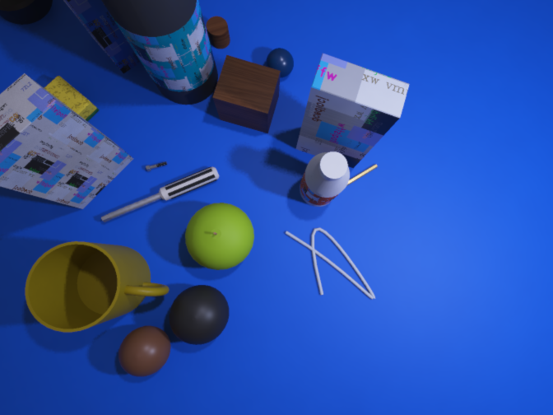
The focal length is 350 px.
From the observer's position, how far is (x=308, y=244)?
486 mm

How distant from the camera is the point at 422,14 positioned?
54.8 centimetres

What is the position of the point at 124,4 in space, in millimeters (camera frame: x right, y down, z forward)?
(-130, -176, 319)

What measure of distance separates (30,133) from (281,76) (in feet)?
1.012

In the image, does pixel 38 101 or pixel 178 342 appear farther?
pixel 178 342

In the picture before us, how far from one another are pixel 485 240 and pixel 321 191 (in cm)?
28.0

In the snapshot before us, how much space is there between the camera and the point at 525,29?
21.62 inches

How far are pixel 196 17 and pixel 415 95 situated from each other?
33.4 cm

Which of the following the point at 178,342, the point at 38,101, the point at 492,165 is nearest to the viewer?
the point at 38,101

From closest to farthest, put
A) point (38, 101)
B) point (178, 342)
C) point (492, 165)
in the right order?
point (38, 101)
point (178, 342)
point (492, 165)

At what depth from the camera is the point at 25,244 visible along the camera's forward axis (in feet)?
1.586

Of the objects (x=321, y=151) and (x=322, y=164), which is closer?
(x=322, y=164)

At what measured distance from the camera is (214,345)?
1.537 ft

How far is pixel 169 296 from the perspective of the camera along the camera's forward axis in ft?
1.564

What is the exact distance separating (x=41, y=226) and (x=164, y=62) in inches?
10.61

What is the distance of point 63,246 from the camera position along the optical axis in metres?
0.390

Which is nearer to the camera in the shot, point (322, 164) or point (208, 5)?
point (322, 164)

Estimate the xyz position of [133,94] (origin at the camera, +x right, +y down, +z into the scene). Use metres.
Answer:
(-0.199, -0.159, 0.516)

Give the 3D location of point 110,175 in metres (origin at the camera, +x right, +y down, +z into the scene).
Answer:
(-0.216, -0.042, 0.486)

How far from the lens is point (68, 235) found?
1.594ft

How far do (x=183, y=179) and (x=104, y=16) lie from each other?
20.4cm

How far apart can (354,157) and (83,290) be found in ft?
1.271

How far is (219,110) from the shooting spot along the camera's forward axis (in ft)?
1.575
